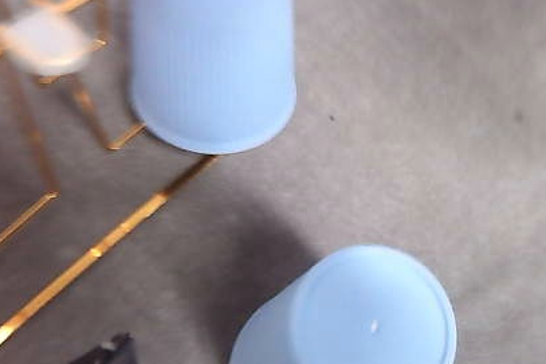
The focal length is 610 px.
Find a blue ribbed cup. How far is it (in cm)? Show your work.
Location: (212, 34)
Endpoints: (132, 16), (291, 16)
Apparent span = 291 - 132 = 159 px
Real span ≈ 6.7 cm
Depth = focal length * real span / apparent span = 610 * 6.7 / 159 = 25.7 cm
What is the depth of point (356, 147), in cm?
37.2
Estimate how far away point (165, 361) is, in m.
0.300
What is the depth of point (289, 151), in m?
0.360
